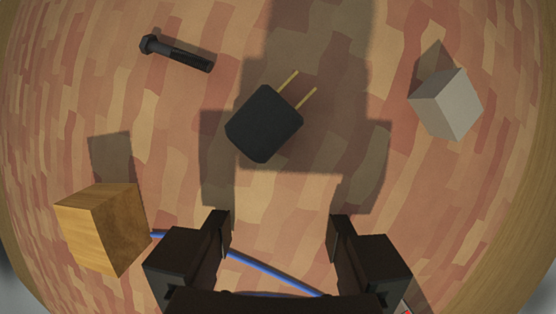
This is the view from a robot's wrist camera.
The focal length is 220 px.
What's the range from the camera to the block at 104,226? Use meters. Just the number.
0.103

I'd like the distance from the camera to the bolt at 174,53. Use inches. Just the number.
4.4

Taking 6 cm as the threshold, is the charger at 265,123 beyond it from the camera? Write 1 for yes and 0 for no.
1

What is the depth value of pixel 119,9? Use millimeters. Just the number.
113

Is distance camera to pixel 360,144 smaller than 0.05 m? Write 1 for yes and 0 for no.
0

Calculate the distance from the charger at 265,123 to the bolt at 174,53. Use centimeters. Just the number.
7.3

